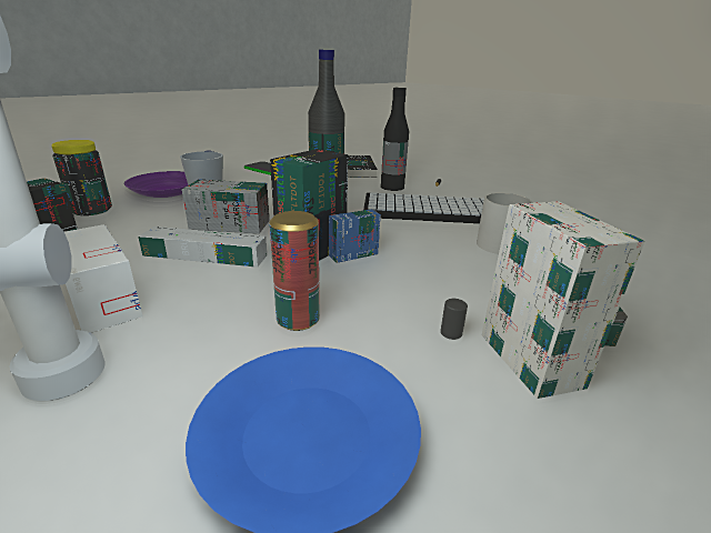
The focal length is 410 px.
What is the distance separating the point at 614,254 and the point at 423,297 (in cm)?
26.1

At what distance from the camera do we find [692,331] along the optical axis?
50.8 cm

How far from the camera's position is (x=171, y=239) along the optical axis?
2.046 feet

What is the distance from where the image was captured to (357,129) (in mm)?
1829

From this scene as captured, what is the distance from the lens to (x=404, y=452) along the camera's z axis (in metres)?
0.319

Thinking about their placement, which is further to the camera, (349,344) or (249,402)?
(349,344)

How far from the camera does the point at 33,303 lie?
346 mm

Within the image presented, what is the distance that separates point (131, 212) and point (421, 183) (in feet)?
2.230

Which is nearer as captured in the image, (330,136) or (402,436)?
(402,436)

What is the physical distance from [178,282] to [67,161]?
381 mm

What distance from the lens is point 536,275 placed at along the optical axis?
1.254 ft

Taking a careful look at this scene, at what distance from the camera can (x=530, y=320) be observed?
396 millimetres

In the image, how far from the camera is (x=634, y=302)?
1.856 feet

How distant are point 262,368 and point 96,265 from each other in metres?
0.224

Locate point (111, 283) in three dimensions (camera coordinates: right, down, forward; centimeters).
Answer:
(-27.6, 2.0, 46.1)

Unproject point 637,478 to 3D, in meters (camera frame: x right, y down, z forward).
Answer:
(0.225, 0.169, 0.325)

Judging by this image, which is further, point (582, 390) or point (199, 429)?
point (582, 390)
